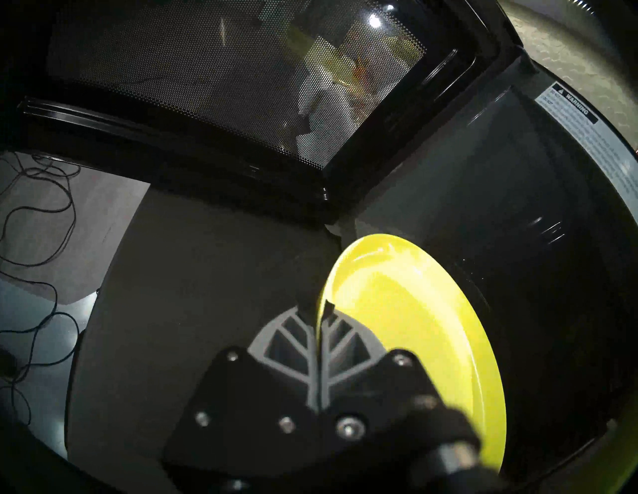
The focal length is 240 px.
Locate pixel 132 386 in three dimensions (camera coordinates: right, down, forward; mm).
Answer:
(-129, 103, 144)

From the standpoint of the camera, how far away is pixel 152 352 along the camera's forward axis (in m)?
0.164

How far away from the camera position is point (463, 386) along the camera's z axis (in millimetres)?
175

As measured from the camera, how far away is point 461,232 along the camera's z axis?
37.6 cm

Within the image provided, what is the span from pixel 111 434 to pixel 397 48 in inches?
13.67

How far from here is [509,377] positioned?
357mm

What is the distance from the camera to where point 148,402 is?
0.474 ft

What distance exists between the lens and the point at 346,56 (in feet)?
0.563

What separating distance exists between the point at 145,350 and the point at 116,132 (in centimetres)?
17.7

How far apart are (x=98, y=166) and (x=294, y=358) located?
24.4 centimetres

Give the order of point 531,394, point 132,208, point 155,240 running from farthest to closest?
1. point 132,208
2. point 531,394
3. point 155,240

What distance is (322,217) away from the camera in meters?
0.316

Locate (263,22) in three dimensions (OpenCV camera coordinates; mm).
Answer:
(-36, -150, 144)

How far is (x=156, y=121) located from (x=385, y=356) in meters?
0.237

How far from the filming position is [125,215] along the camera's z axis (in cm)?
99.2

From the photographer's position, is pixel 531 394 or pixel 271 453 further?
pixel 531 394

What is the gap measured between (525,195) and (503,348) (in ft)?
0.877

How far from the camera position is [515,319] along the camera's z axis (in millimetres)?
392

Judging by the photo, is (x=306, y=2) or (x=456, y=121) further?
(x=456, y=121)

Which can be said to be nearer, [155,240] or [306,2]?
[306,2]

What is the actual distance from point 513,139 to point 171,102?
1.101 feet

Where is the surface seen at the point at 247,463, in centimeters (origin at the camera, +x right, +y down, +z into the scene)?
(-1.4, 4.6, 4.2)

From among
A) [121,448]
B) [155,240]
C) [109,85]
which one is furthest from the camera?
[155,240]
